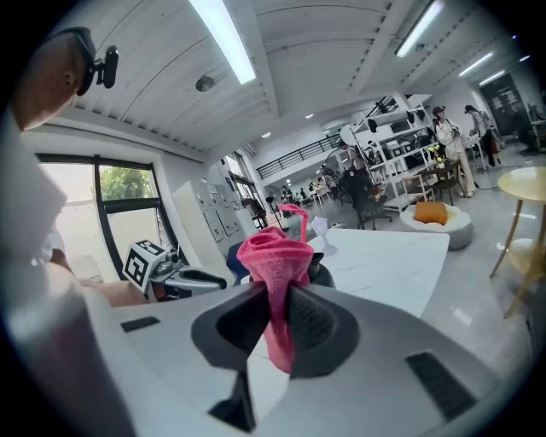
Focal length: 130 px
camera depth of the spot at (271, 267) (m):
0.093
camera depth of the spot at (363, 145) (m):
2.219
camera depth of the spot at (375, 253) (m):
0.412
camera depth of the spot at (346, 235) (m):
0.684
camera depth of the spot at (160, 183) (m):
1.569
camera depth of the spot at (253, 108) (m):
1.996
